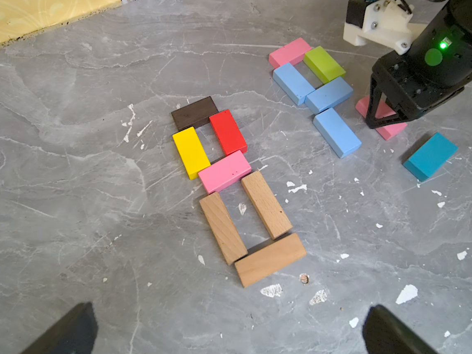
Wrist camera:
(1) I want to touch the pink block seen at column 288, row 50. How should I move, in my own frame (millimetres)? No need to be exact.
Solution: right 95, up 39, forward 380
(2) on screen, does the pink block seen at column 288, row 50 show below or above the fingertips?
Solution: above
